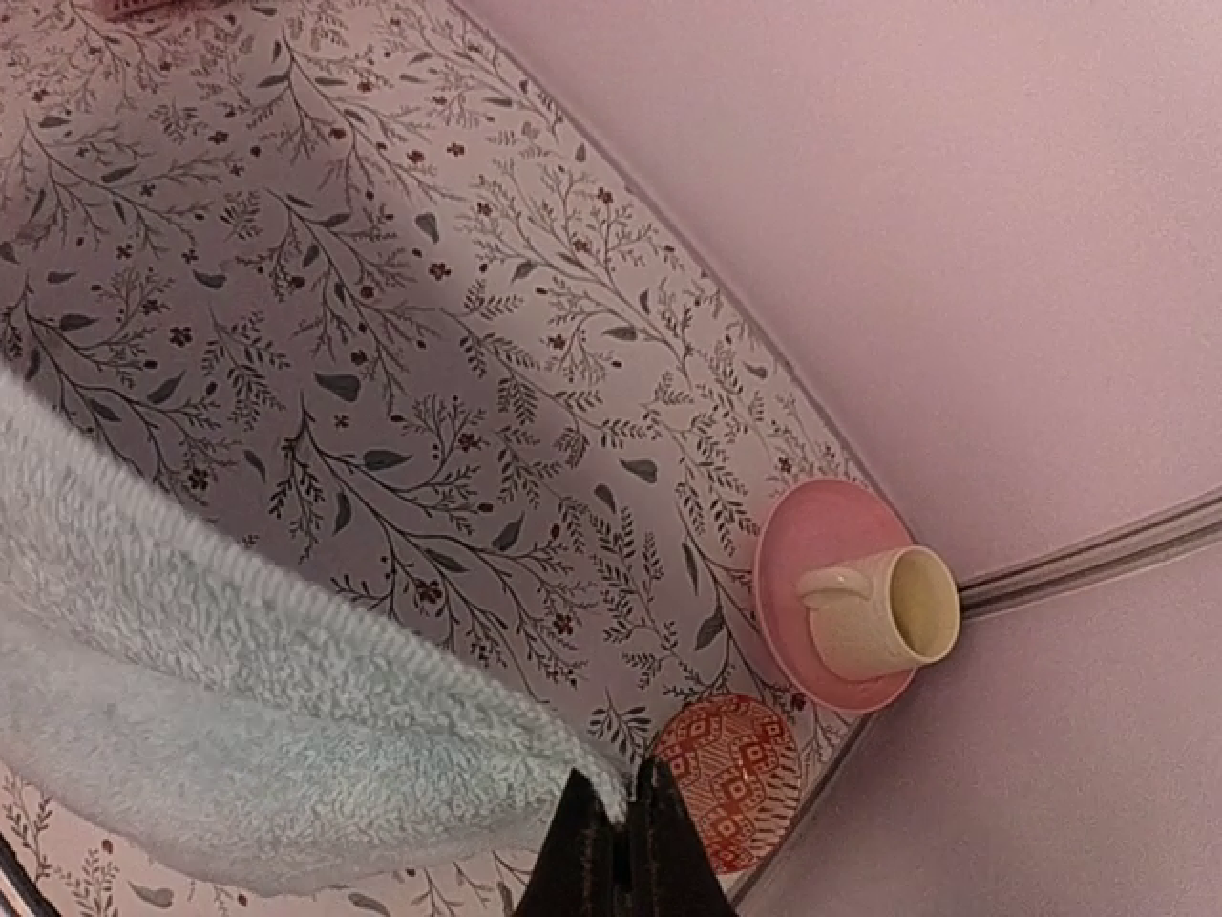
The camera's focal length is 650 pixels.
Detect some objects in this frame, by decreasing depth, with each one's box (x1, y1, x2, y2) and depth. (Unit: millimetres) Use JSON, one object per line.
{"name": "pink plate", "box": [754, 480, 915, 714], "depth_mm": 536}
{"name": "cream mug", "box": [796, 546, 960, 680], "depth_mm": 478}
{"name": "pink plate", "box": [653, 695, 802, 875], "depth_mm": 374}

